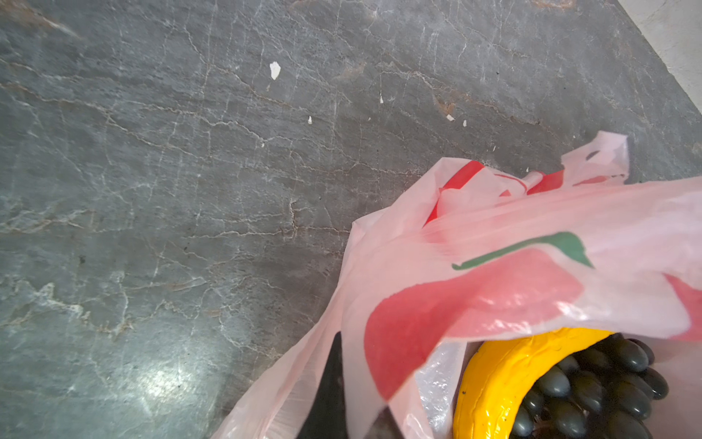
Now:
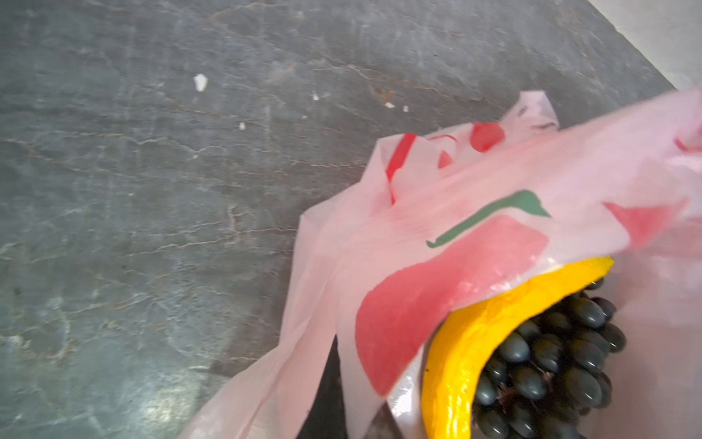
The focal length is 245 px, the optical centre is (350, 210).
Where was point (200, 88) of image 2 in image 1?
[273, 76]
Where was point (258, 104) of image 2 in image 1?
[327, 100]
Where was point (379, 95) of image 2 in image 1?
[441, 106]
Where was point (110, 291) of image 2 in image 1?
[170, 271]
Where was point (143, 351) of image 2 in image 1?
[196, 336]
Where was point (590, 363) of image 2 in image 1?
[636, 409]
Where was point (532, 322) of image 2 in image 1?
[572, 357]
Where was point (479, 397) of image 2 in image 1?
[516, 427]
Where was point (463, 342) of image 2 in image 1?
[507, 369]
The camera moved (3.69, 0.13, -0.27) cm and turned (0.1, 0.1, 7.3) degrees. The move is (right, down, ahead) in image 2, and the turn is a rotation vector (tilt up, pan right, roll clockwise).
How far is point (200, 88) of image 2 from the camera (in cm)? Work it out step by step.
Same point in image 1: (273, 76)
Lens distortion: small, but non-square pixels can throw off triangulation
Depth ~ 15.1 cm
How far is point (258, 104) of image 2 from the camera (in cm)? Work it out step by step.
Same point in image 1: (327, 100)
Lens distortion: small, but non-square pixels can throw off triangulation
Depth ~ 16.0 cm
